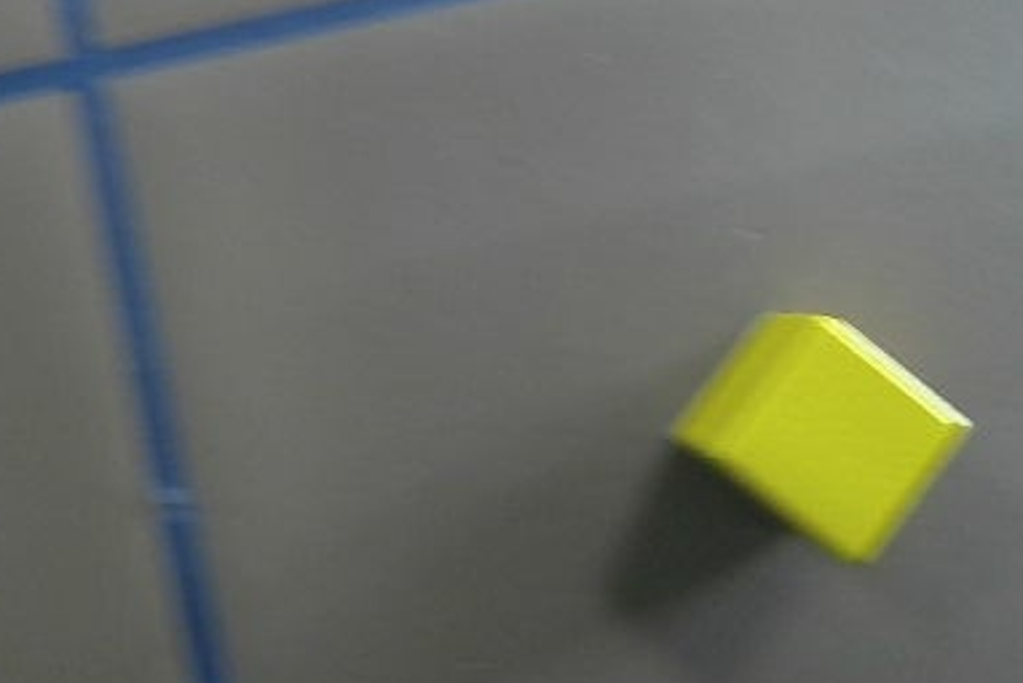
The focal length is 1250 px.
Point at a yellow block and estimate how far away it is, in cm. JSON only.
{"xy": [812, 413], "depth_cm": 33.9}
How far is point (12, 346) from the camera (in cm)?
37.2
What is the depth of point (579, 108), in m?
0.39
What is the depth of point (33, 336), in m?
0.37
